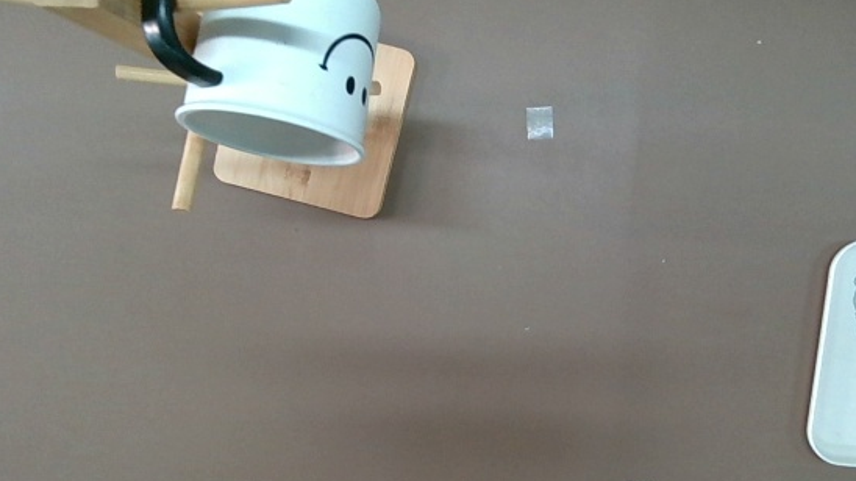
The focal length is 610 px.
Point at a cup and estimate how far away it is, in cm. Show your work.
Location: (277, 75)
Opposite edges: (145, 35), (373, 64)
Size in the image = √((373 - 145)² + (64 - 35)²) = 230 px
True size ≈ 9.8 cm
Distance from the camera = focal length · true size / size in the image = 610 · 9.8 / 230 = 26.0 cm
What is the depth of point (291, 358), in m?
0.585
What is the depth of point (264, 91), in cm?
26.3
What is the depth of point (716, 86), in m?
0.561
